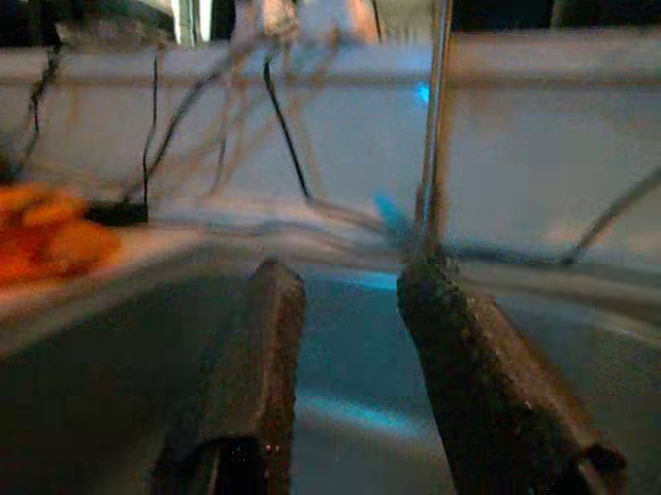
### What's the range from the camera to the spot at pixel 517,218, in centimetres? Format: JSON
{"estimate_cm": 43.9}

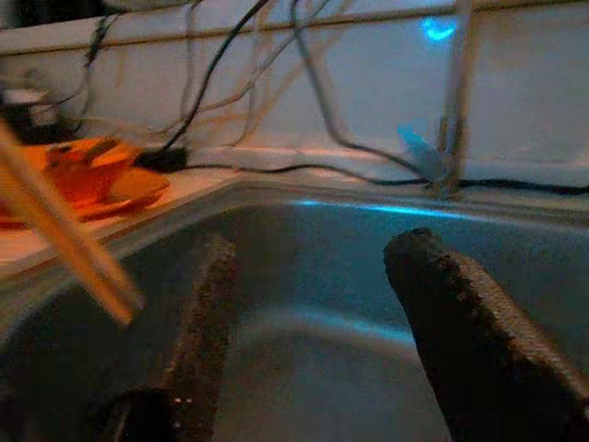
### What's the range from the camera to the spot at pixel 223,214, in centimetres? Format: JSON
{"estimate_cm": 40.6}

